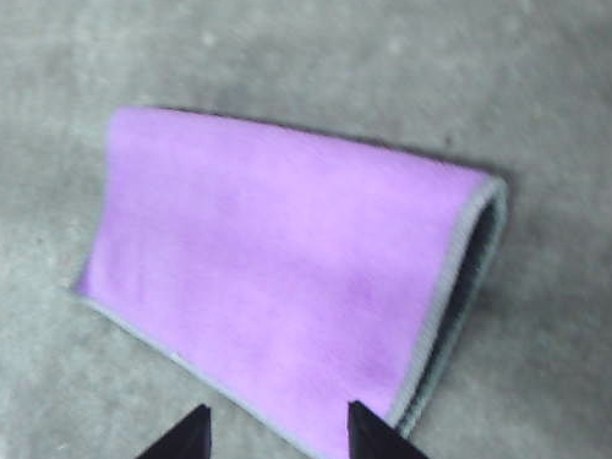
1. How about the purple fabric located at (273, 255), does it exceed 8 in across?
No
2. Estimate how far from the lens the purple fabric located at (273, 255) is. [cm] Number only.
25.6
